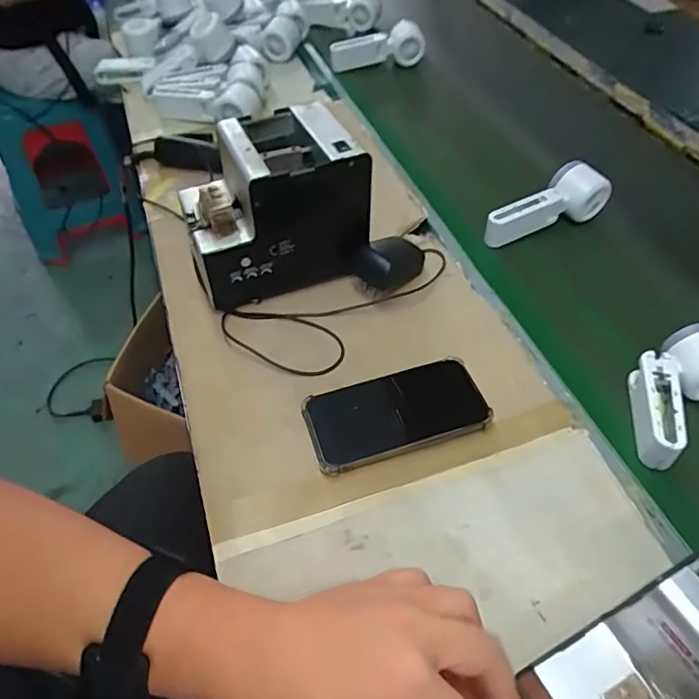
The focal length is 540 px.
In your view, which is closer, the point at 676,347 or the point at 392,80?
the point at 676,347

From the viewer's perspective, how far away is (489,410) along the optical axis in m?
0.499

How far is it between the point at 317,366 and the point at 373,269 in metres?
0.146

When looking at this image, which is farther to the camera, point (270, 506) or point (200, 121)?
point (200, 121)

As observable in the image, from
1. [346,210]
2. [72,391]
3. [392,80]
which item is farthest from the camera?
[72,391]

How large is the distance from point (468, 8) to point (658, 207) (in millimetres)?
732

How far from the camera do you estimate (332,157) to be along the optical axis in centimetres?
52.7

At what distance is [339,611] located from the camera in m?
0.293

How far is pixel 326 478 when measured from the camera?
1.530 feet

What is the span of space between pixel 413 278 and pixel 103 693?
48.9 centimetres

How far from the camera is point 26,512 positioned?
0.307 meters

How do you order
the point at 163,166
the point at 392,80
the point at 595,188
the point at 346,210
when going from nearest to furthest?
the point at 346,210, the point at 595,188, the point at 163,166, the point at 392,80

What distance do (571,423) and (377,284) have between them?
0.851 feet

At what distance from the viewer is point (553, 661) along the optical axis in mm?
311

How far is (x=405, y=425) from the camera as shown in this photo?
1.611ft

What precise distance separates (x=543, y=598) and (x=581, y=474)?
4.35 inches

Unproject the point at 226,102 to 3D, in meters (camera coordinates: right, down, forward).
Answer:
(-0.191, -0.383, 0.846)

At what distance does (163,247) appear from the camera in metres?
0.662

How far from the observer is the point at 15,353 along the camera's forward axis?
65.88 inches

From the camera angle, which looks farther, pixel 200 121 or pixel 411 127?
pixel 411 127

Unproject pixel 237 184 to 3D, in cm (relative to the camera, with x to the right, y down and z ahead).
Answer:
(-12.6, -18.5, 61.2)

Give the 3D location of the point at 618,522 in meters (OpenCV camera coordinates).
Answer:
(0.216, 0.139, 0.439)

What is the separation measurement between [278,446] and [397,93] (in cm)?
85.7
